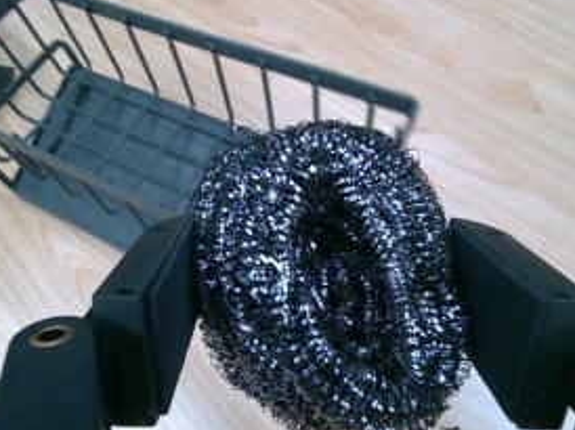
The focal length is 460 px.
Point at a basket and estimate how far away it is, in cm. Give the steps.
Pixel: (129, 97)
Edges: (112, 244), (180, 26)
Apparent size = √((180 - 112)² + (244 - 26)²) = 228 px
True size ≈ 13.0 cm
Distance from the camera = focal length · true size / apparent size = 460 · 13.0 / 228 = 26.2 cm
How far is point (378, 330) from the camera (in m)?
0.083
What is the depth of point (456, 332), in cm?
8.3
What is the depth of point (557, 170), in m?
0.285
